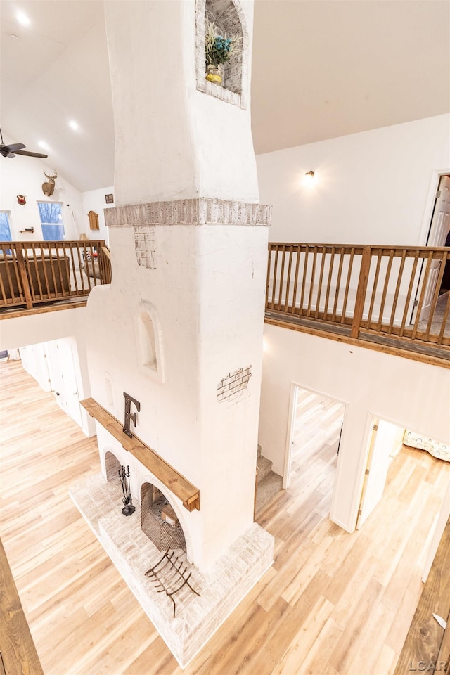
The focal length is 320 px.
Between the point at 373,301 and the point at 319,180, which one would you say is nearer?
the point at 373,301

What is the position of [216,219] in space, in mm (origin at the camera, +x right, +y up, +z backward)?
(-61, 892, -2410)

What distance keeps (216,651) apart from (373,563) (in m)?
2.23

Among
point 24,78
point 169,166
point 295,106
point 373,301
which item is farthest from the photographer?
point 24,78

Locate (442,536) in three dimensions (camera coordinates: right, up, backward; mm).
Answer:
(886, -812, -1297)

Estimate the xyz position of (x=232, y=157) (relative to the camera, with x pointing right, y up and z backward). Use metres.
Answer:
(0.06, 1.43, -2.52)

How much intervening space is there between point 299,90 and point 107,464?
599cm

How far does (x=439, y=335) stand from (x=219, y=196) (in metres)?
2.67

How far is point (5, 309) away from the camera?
4988 mm

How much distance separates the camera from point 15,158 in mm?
8703

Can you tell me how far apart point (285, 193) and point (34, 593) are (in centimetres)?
678

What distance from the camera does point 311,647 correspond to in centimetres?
330

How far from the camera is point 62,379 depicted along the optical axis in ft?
23.0

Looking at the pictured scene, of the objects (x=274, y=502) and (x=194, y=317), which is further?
(x=274, y=502)

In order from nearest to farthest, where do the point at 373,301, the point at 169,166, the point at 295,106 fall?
the point at 169,166 → the point at 373,301 → the point at 295,106

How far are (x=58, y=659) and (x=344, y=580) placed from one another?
326 cm

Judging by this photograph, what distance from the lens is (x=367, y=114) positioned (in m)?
4.23

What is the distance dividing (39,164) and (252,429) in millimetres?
9958

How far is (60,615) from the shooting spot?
358 cm

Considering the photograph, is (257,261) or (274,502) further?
(274,502)

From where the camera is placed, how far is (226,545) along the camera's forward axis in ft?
12.0

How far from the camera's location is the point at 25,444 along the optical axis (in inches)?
248

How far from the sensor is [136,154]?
109 inches
